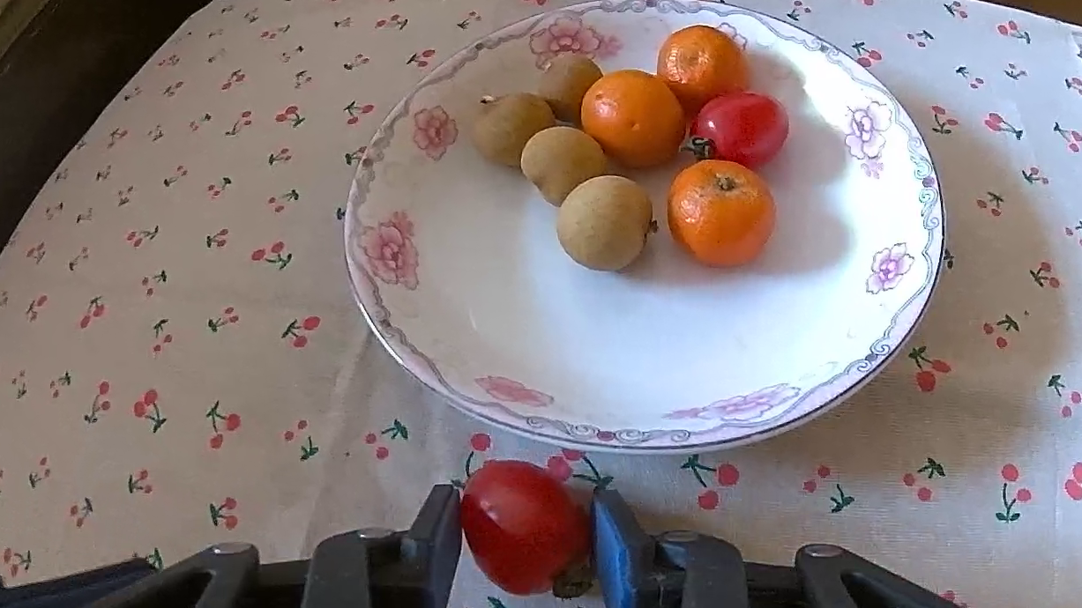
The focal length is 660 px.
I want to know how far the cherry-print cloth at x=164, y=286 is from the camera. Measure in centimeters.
24.7 centimeters
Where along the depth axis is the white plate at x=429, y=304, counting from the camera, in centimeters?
19.7 centimeters
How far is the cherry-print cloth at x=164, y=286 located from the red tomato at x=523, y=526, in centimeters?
19.9 centimeters
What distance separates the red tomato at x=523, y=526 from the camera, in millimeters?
134 millimeters
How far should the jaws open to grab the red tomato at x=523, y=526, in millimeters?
26 millimeters
